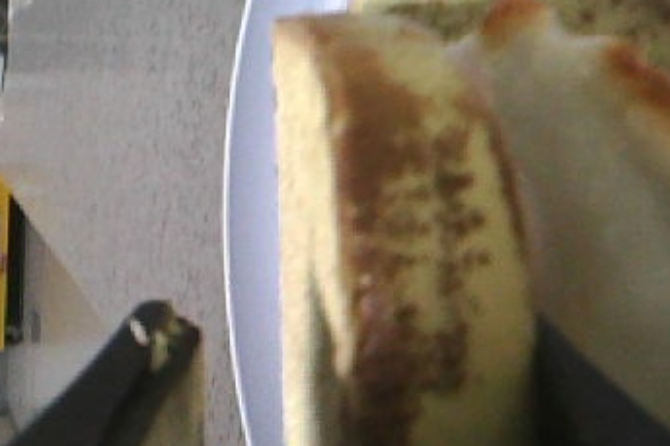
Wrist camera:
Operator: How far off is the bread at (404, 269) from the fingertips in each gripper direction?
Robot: 0.6 cm to the right, then 2.4 cm up, then 1.8 cm back.
